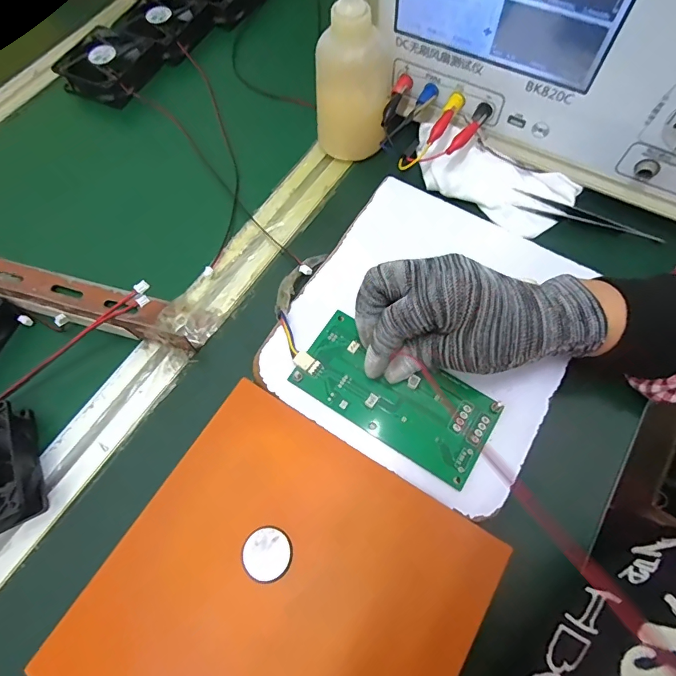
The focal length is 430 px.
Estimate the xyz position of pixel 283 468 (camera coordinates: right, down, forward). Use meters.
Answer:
(-0.035, 0.084, 0.275)

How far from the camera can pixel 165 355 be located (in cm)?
33.1

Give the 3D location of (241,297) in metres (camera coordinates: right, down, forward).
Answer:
(-0.079, -0.033, 0.350)

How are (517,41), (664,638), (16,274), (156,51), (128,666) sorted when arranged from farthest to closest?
(156,51)
(16,274)
(517,41)
(128,666)
(664,638)

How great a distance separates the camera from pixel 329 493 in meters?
0.268

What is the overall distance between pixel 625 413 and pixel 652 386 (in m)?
0.045

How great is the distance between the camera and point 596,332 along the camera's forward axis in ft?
0.838

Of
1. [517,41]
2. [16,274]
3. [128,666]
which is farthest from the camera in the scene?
[16,274]

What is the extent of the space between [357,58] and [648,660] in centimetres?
39.4

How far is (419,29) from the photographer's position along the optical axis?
337mm

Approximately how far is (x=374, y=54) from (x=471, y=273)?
0.664 ft

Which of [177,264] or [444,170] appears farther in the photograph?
[177,264]

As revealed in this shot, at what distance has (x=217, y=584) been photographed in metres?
0.246

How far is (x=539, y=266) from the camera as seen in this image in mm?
339

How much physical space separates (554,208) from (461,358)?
0.188m

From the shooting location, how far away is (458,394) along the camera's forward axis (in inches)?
11.51

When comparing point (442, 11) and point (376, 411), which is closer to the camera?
point (376, 411)

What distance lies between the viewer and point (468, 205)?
1.196 ft

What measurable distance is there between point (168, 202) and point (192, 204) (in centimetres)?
3.0

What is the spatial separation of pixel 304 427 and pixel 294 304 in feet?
0.311

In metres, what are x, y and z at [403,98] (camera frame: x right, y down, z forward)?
(0.060, -0.219, 0.389)

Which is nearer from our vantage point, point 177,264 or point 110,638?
point 110,638

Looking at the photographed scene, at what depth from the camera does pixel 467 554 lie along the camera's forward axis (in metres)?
0.250
